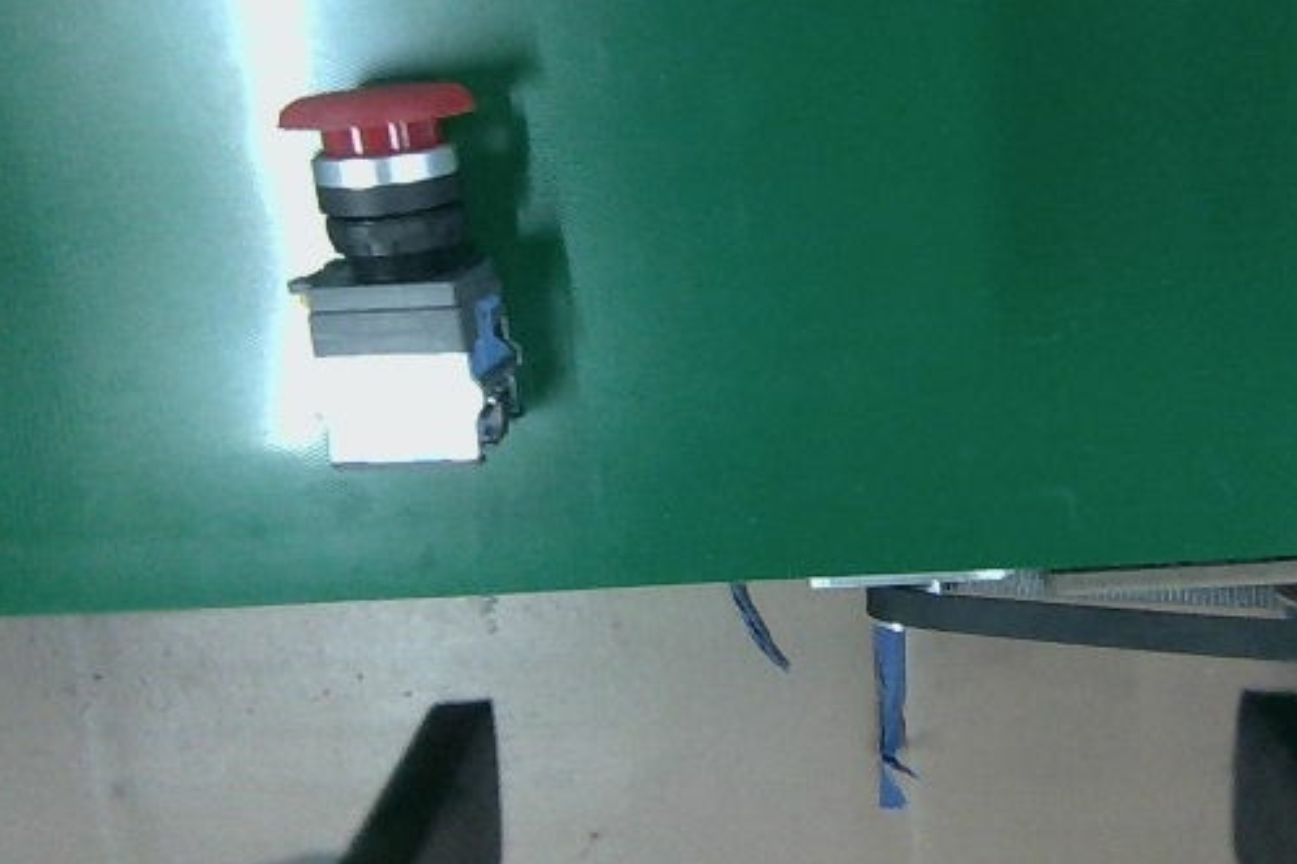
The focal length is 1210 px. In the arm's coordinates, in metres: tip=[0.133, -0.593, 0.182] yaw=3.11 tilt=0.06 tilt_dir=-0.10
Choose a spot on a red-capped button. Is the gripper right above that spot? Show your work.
Red-capped button: at (390, 118)
Spot straight below the gripper: (856, 487)
Offset right in the picture ≈ -0.092 m
Offset up in the picture ≈ 0.084 m
Picture right, in the arm's axes = (cos(yaw), sin(yaw)) = (cos(3.11), sin(3.11)) = (-1.000, 0.032)
Picture up, in the arm's axes = (-sin(yaw), cos(yaw)) = (-0.032, -1.000)
Move = offset right × picture right + offset up × picture up = -0.092 × (-1.000, 0.032) + 0.084 × (-0.032, -1.000) = (0.089, -0.087) m
Target = tip + move = (0.133, -0.593) + (0.089, -0.087) = (0.222, -0.680) m
Distance to move = √(0.089² + (-0.087)²) = 0.124 m
Lined up (within 0.02 m)? 0.124 ≥ 0.02, so no
